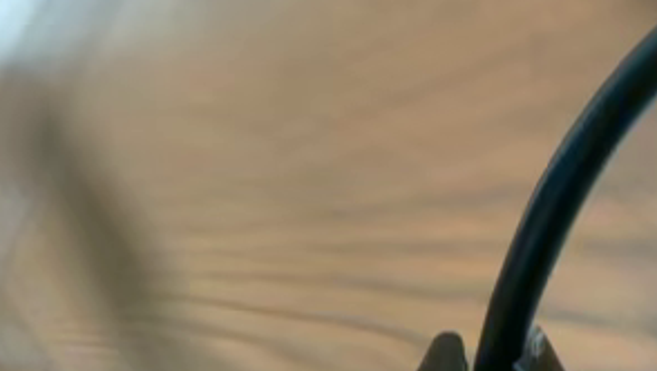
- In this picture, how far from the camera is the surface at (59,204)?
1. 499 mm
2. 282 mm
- 1.
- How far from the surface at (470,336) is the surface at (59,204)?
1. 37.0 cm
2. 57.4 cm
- 1.
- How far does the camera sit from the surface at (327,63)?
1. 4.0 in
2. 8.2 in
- 2.
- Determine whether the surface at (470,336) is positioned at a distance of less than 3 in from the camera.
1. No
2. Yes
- 1.
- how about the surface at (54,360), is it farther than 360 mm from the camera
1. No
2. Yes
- 2.
